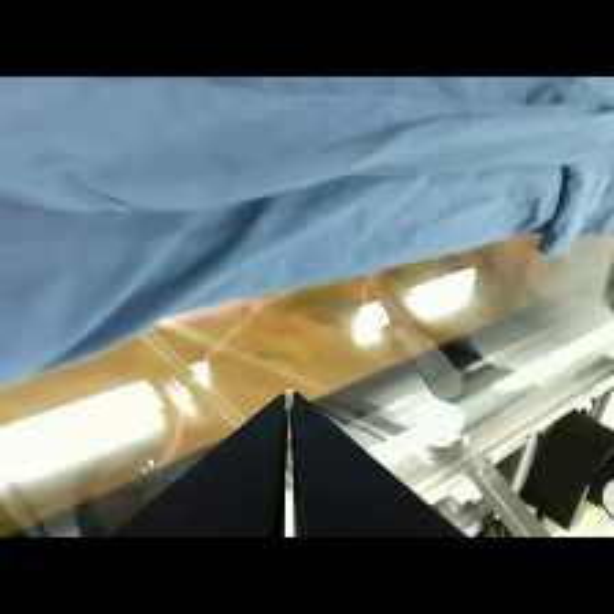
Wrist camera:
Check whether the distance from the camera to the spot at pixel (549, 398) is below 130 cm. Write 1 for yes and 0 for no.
1

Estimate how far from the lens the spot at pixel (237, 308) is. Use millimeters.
Roughly 423 mm.

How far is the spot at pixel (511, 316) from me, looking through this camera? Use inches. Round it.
Roughly 27 in.

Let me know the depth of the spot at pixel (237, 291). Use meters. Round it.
It's roughly 0.40 m from the lens.

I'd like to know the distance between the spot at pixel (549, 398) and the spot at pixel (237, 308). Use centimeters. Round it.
About 53 cm, straight-line.

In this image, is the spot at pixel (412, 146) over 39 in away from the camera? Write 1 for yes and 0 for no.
0

